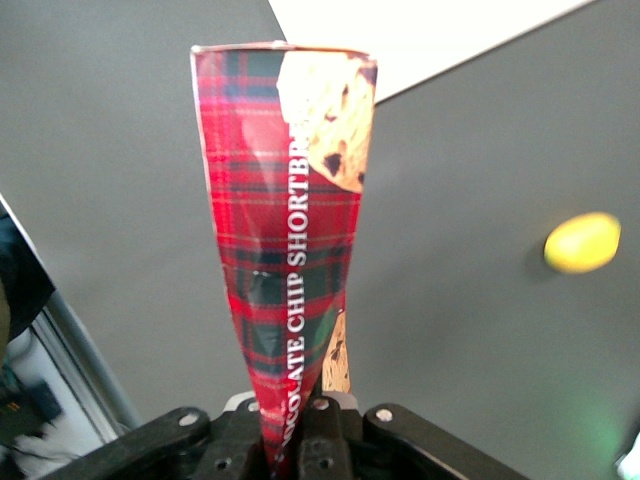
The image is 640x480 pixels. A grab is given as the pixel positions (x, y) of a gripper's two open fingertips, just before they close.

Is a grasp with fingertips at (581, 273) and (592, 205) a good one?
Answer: Yes

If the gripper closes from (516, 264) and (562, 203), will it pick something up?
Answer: No

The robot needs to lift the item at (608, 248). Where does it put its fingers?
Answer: [[556, 273], [599, 209]]

